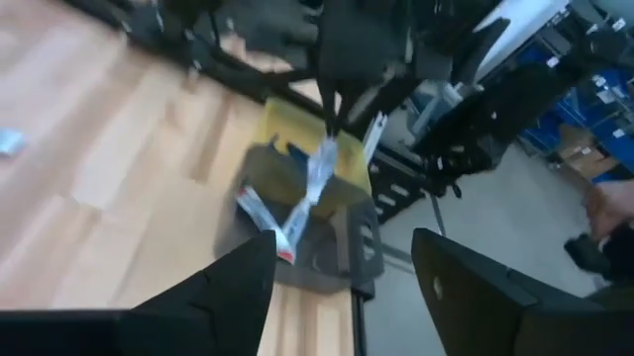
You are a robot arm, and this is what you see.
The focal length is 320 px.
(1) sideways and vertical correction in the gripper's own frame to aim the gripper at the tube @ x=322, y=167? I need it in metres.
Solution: left by 0.007m; down by 0.054m
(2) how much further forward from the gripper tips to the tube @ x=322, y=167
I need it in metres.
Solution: 0.250m
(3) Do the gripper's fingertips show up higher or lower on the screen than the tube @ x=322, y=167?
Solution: lower
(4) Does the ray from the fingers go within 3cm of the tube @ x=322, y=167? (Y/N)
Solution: N
